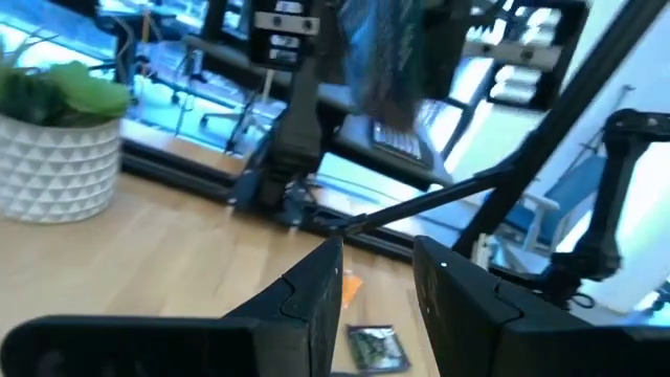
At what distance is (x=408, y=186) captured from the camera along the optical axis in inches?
36.24

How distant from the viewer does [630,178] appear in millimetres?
627

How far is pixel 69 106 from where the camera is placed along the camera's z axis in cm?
35.7

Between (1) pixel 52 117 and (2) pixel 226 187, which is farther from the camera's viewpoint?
(2) pixel 226 187

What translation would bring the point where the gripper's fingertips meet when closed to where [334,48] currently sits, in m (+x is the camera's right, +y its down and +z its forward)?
(-0.012, -0.101, 0.084)

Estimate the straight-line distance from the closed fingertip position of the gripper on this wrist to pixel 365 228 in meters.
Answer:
0.482

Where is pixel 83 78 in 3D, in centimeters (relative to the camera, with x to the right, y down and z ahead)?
(-29.0, -13.0, 38.1)

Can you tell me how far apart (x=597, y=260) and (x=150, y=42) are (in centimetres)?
209.8

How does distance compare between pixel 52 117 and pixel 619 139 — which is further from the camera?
pixel 619 139

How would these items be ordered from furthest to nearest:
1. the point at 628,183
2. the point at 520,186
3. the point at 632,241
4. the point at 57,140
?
the point at 632,241
the point at 628,183
the point at 520,186
the point at 57,140

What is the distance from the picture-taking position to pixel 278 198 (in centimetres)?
55.9

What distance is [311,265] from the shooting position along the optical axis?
0.265ft

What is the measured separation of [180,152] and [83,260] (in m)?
0.286

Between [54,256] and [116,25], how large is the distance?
1610 mm

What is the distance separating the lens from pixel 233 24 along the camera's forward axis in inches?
34.37

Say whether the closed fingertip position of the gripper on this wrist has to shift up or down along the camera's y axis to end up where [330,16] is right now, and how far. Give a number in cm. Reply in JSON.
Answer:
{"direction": "up", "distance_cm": 12.0}

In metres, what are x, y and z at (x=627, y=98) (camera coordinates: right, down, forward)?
(2.102, -0.676, 2.432)

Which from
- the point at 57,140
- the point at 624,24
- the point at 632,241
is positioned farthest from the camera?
the point at 632,241

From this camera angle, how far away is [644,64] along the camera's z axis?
2327 millimetres

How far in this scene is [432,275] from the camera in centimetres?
8.6

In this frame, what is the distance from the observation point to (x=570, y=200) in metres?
1.986

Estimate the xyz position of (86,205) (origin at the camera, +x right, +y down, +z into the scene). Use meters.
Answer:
(-0.309, 0.017, 0.411)

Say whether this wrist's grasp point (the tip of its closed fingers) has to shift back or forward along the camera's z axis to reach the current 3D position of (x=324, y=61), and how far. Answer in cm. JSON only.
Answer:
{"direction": "forward", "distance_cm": 9.0}

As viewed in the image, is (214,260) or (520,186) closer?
(214,260)

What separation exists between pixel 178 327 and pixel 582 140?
321.4 cm

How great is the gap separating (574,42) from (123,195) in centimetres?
54.1

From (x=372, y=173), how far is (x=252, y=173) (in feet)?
1.305
